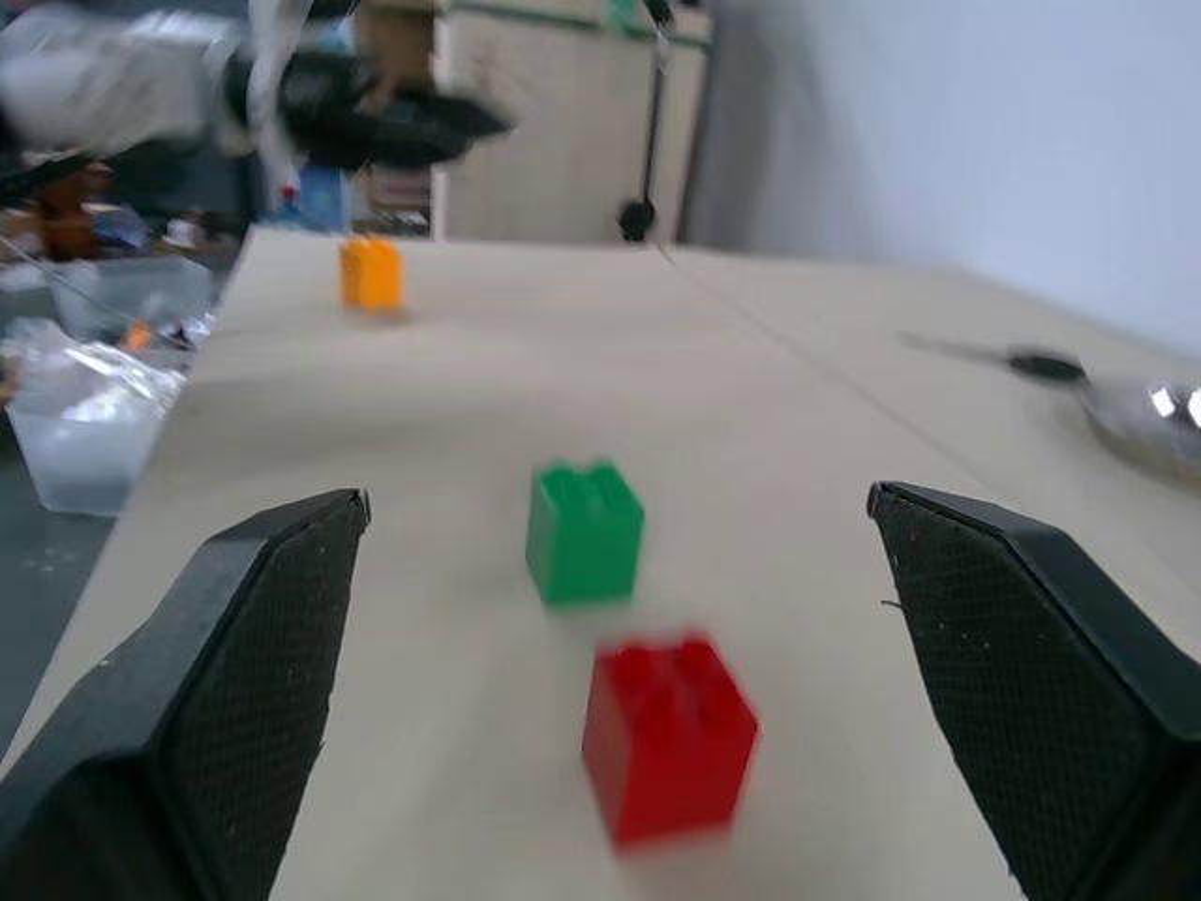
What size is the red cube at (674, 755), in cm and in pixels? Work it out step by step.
Real span ≈ 4.9 cm
Edge pixels: (649, 640), (692, 835)
Apparent span = √((692 − 649)² + (835 − 640)²) = 200 px
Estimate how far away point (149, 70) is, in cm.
35.2
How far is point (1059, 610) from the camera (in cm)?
6.6
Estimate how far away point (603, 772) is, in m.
0.18
